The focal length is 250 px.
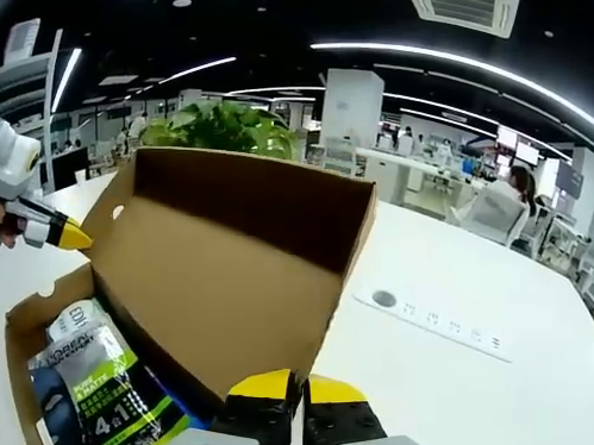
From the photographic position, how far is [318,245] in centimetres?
18.0

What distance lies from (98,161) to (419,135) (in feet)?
24.383

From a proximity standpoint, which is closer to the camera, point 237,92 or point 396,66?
point 396,66

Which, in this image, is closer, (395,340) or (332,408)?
(332,408)

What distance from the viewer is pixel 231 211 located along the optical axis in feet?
0.699

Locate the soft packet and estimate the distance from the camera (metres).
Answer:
[111, 408], 0.107 metres

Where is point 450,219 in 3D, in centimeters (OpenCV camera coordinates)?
(120.3, -5.8, 171.8)

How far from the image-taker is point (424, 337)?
0.296m

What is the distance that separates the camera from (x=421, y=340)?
0.290 meters

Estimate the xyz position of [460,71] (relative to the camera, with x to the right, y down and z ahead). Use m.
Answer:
(3.027, -2.987, 3.389)

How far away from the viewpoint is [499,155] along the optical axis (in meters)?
4.274

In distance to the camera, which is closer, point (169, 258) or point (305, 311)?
point (305, 311)

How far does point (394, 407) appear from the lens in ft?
0.641

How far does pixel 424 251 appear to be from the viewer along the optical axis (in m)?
0.554

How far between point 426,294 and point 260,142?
452 mm

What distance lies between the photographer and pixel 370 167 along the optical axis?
2.912 meters

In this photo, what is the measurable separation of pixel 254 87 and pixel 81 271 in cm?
645.6

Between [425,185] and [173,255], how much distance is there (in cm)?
569.2
